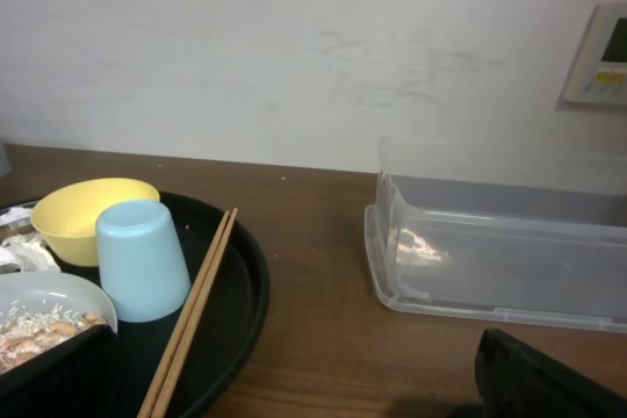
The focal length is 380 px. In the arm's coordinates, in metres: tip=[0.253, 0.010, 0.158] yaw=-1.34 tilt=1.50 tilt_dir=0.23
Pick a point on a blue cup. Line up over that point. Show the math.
Blue cup: at (144, 279)
Where the gripper would land: below the image
Gap right in the image ≈ -0.117 m
Gap up in the image ≈ 0.169 m
Image right, in the arm's axes = (cos(yaw), sin(yaw)) = (cos(-1.34), sin(-1.34)) = (0.229, -0.973)
Image up, in the arm's axes = (-sin(yaw), cos(yaw)) = (0.973, 0.229)
Move = gap right × image right + gap up × image up = -0.117 × (0.229, -0.973) + 0.169 × (0.973, 0.229) = (0.138, 0.153) m
New position = tip + move = (0.253, 0.010) + (0.138, 0.153) = (0.391, 0.163) m
Distance to move = √(0.138² + 0.153²) = 0.206 m
Lined up before the move (within 0.02 m)? 0.206 ≥ 0.02, so no
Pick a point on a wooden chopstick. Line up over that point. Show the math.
Wooden chopstick: at (155, 388)
Where the gripper would land: below the image
Gap right in the image ≈ -0.089 m
Gap up in the image ≈ 0.097 m
Image right, in the arm's axes = (cos(yaw), sin(yaw)) = (cos(-1.34), sin(-1.34)) = (0.229, -0.973)
Image up, in the arm's axes = (-sin(yaw), cos(yaw)) = (0.973, 0.229)
Move = gap right × image right + gap up × image up = -0.089 × (0.229, -0.973) + 0.097 × (0.973, 0.229) = (0.074, 0.109) m
New position = tip + move = (0.253, 0.010) + (0.074, 0.109) = (0.327, 0.119) m
Distance to move = √(0.074² + 0.109²) = 0.132 m
Lined up before the move (within 0.02 m)? 0.132 ≥ 0.02, so no
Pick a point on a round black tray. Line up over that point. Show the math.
Round black tray: at (232, 319)
Where the gripper would land: below the image
Gap right in the image ≈ -0.047 m
Gap up in the image ≈ 0.170 m
Image right, in the arm's axes = (cos(yaw), sin(yaw)) = (cos(-1.34), sin(-1.34)) = (0.229, -0.973)
Image up, in the arm's axes = (-sin(yaw), cos(yaw)) = (0.973, 0.229)
Move = gap right × image right + gap up × image up = -0.047 × (0.229, -0.973) + 0.170 × (0.973, 0.229) = (0.155, 0.085) m
New position = tip + move = (0.253, 0.010) + (0.155, 0.085) = (0.408, 0.095) m
Distance to move = √(0.155² + 0.085²) = 0.177 m
Lined up before the move (within 0.02 m)? 0.177 ≥ 0.02, so no
